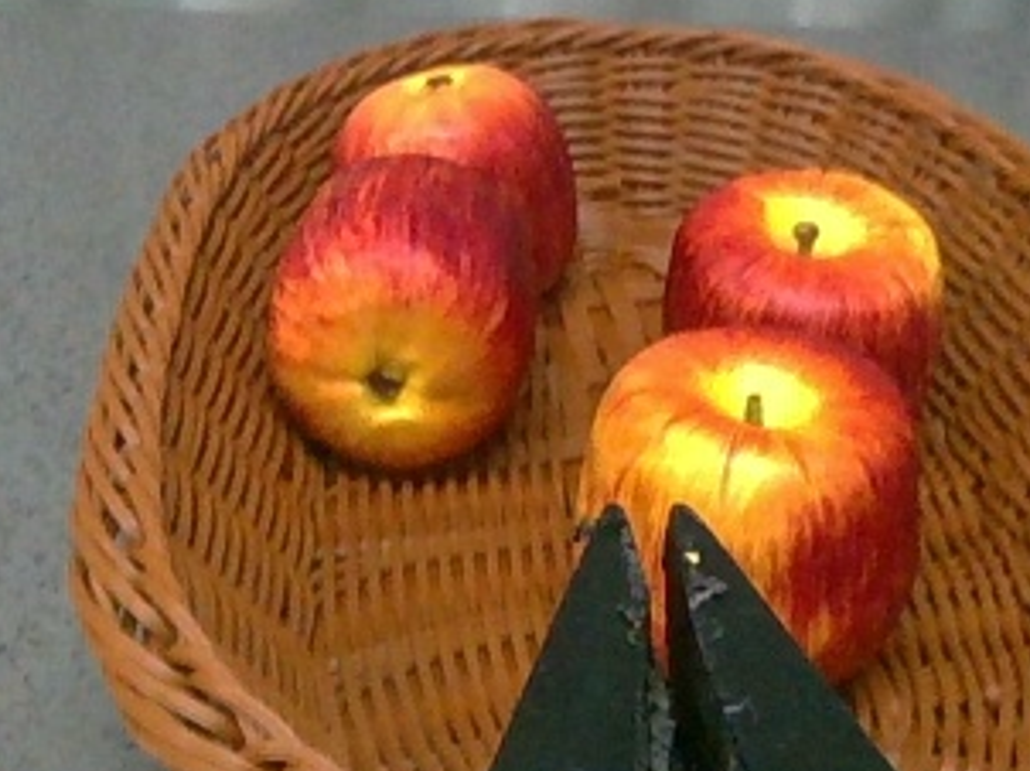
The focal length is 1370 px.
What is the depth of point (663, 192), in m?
0.451
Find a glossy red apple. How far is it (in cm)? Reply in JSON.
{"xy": [820, 254], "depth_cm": 31.8}
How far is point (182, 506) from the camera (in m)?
0.259
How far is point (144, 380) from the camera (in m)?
0.273
